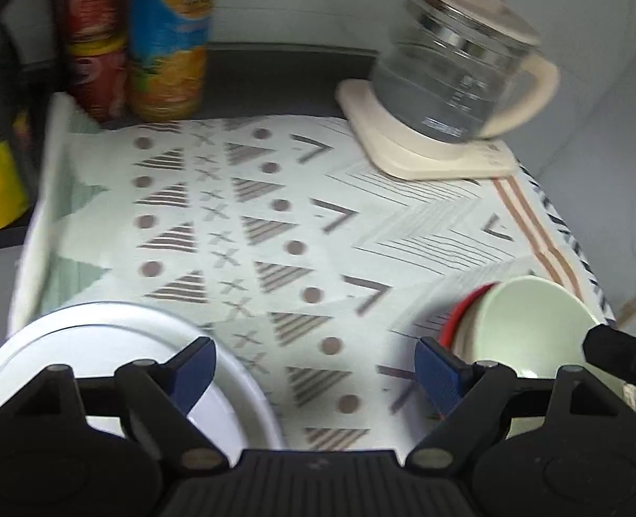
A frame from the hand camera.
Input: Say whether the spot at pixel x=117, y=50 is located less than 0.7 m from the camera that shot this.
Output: yes
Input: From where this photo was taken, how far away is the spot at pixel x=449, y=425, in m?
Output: roughly 0.071 m
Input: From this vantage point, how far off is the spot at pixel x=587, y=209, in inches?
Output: roughly 35.6 in
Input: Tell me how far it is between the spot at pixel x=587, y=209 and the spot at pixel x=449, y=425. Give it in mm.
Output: roughly 1116 mm
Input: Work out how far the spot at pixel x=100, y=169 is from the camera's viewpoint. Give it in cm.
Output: roughly 31.9 cm
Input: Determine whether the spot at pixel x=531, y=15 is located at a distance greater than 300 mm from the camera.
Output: yes
